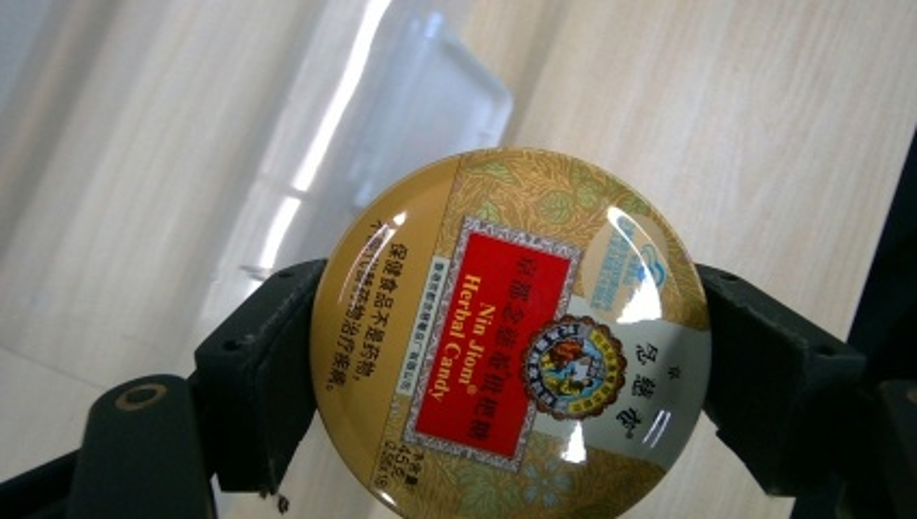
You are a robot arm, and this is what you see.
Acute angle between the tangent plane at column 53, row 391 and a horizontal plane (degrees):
0
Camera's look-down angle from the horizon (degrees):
87
